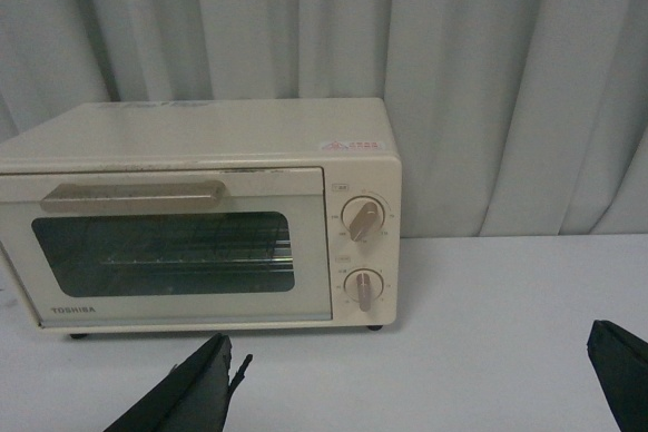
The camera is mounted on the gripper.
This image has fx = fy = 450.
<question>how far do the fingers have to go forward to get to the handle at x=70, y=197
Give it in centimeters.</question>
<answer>23.0 cm more.</answer>
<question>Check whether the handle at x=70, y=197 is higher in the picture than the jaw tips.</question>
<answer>Yes.</answer>
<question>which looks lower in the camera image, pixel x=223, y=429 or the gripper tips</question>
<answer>In the camera image, pixel x=223, y=429 appears lower than the gripper tips.</answer>
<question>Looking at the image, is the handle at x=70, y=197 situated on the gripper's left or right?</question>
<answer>Left, as far as I can tell.</answer>
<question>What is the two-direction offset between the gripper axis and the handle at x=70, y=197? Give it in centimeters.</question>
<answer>It's 22.8 cm to the left and 7.3 cm down.</answer>
